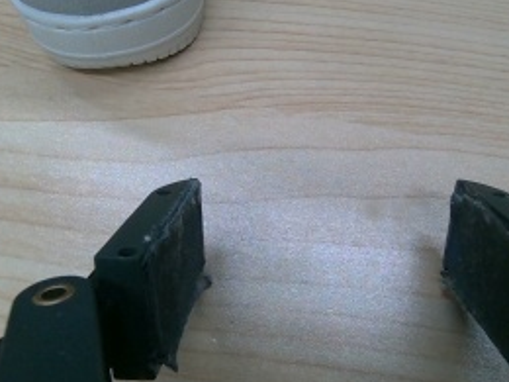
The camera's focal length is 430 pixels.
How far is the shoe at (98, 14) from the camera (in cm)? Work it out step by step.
True span ≈ 5.2 cm
Endpoints: (22, 14), (202, 14)
Span in the image = 202 - 22 = 180 px
Depth = focal length × true span / span in the image = 430 × 5.2 / 180 = 12.4 cm
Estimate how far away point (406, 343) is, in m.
0.10
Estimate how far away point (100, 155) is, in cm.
12.3
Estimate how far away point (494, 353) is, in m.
0.10
